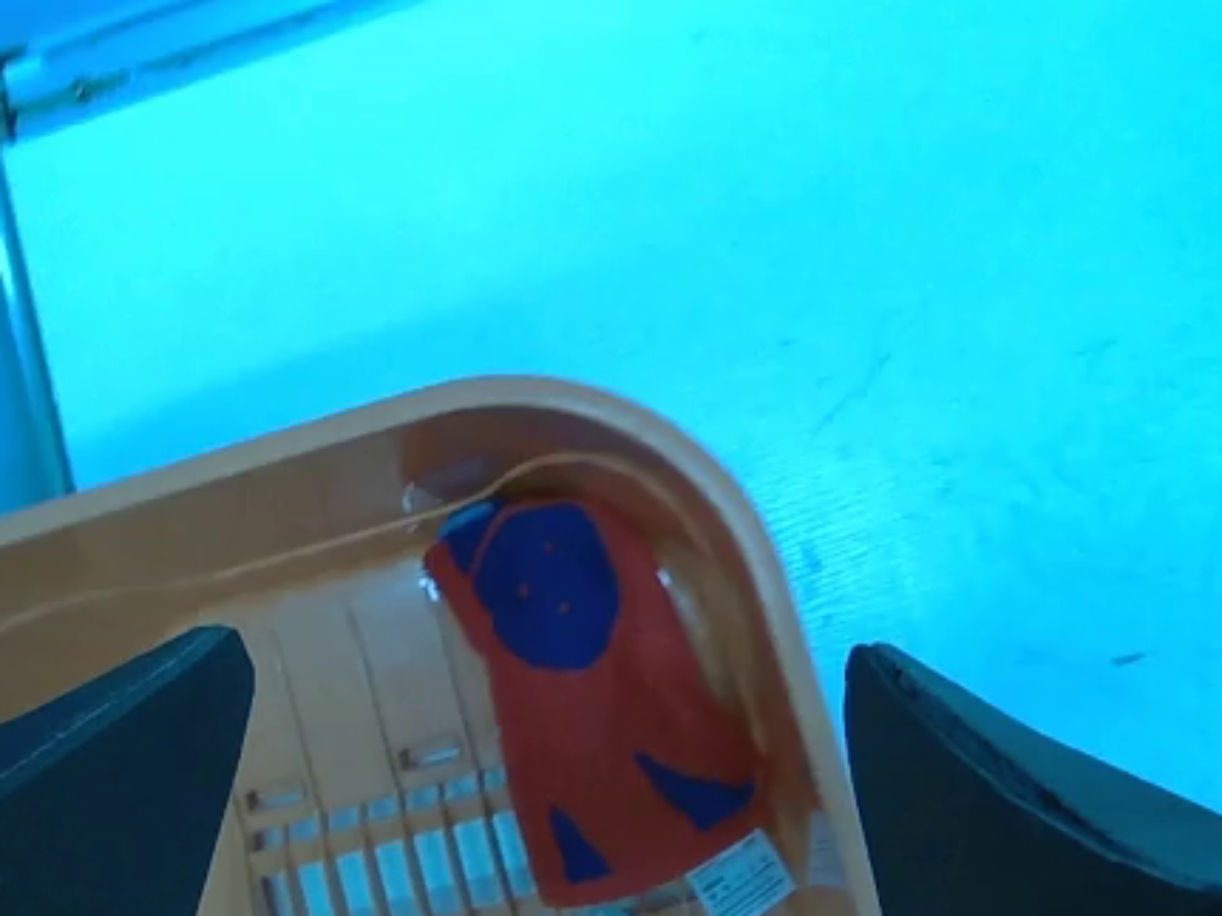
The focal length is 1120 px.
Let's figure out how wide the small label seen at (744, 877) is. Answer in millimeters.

I'd estimate 29 millimetres.

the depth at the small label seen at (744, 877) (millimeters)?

It's about 360 millimetres away.

